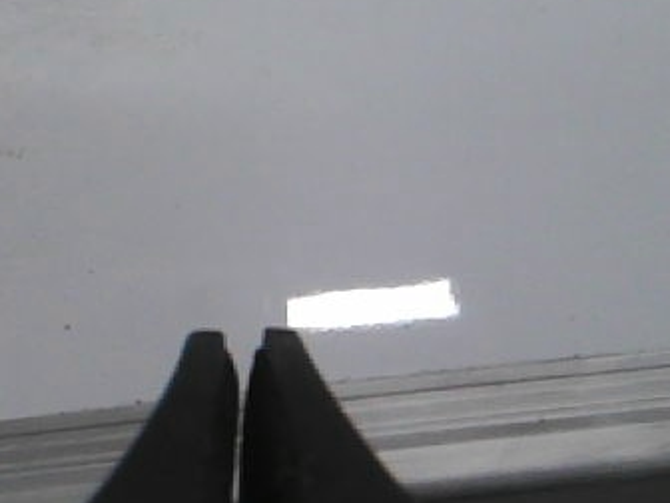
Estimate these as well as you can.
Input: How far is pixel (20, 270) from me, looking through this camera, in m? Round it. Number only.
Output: 0.17
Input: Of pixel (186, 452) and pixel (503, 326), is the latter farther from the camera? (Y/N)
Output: Y
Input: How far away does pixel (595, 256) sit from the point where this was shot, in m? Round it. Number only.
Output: 0.19
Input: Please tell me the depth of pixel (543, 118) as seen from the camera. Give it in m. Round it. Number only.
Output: 0.19
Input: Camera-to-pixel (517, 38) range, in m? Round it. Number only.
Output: 0.19
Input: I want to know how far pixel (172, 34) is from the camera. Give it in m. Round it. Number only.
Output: 0.18
